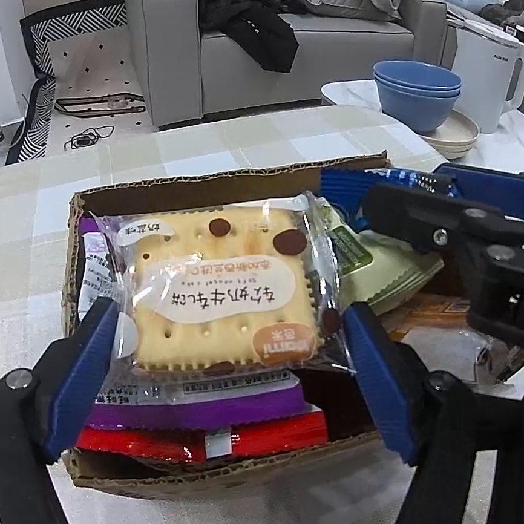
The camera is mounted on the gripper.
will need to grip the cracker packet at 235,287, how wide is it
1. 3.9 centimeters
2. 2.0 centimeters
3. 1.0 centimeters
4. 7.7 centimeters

4. 7.7 centimeters

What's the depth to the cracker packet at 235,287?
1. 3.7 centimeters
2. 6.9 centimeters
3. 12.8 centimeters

3. 12.8 centimeters

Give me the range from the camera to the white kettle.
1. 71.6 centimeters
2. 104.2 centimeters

1. 71.6 centimeters

